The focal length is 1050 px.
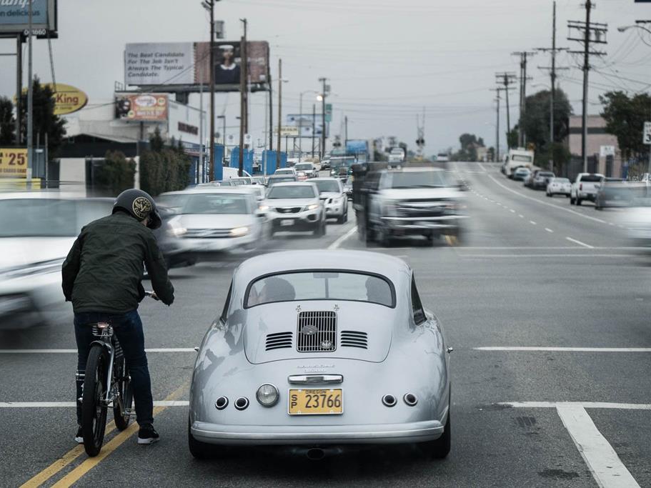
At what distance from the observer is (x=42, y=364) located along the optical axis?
11170mm

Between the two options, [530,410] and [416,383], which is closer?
[416,383]

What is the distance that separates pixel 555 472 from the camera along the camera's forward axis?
22.5 feet

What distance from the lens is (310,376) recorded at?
21.7 feet

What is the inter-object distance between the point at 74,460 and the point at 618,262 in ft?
60.6

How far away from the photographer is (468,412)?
28.6ft

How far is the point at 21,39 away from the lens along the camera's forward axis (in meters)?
56.9

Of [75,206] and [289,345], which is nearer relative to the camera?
[289,345]

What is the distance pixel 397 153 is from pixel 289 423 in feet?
84.8

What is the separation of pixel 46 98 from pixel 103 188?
16.4 meters

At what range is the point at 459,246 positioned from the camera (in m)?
28.8

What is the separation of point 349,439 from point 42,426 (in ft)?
9.97

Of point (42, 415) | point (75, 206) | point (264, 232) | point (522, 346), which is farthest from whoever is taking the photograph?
point (264, 232)

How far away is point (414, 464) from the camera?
7101 millimetres

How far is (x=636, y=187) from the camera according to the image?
49.5 meters

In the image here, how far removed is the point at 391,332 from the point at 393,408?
2.37ft

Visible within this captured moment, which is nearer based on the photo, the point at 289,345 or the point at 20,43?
the point at 289,345

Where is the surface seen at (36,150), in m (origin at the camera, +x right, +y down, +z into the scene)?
(-12.88, -4.18, 46.96)

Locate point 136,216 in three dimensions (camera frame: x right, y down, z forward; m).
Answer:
(-1.37, -0.20, 7.60)

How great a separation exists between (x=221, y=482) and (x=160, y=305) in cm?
978

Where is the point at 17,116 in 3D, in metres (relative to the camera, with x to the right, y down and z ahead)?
(-14.80, -6.11, 50.57)

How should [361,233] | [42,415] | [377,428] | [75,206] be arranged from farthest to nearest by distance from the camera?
[361,233] → [75,206] → [42,415] → [377,428]

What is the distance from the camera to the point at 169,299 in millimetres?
7790
